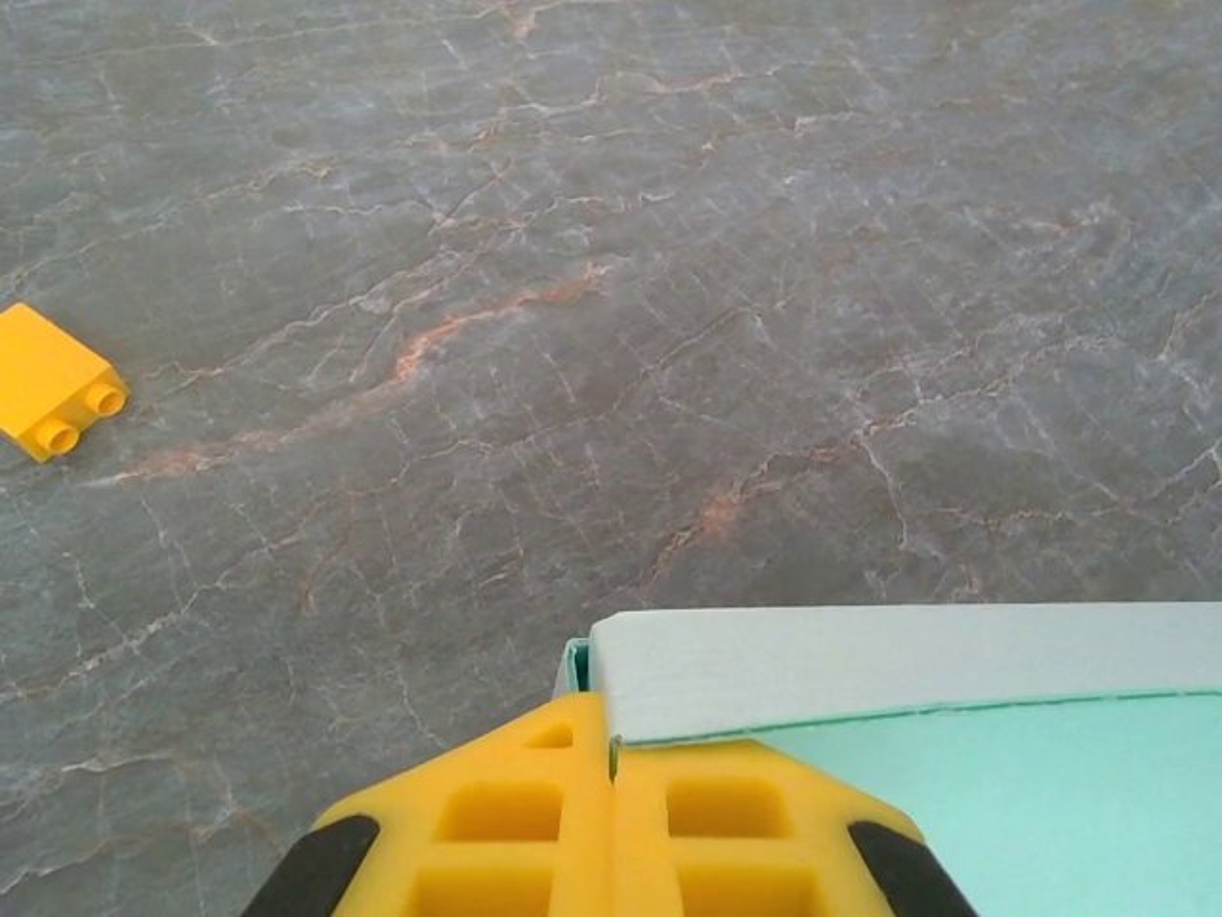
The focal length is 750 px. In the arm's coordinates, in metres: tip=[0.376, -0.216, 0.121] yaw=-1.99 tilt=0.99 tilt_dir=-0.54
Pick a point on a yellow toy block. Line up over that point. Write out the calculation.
Yellow toy block: at (58, 386)
Where the gripper would land: (536, 820)
Error right in the image ≈ -0.142 m
Error up in the image ≈ 0.108 m
Image right, in the arm's axes = (cos(yaw), sin(yaw)) = (cos(-1.99), sin(-1.99)) = (-0.407, -0.913)
Image up, in the arm's axes = (-sin(yaw), cos(yaw)) = (0.913, -0.407)
Move = error right × image right + error up × image up = -0.142 × (-0.407, -0.913) + 0.108 × (0.913, -0.407) = (0.156, 0.086) m
Goal = tip + move = (0.376, -0.216) + (0.156, 0.086) = (0.532, -0.130) m
Distance to move = √(0.156² + 0.086²) = 0.178 m
Already lined up (within 0.02 m)? 0.178 ≥ 0.02, so no
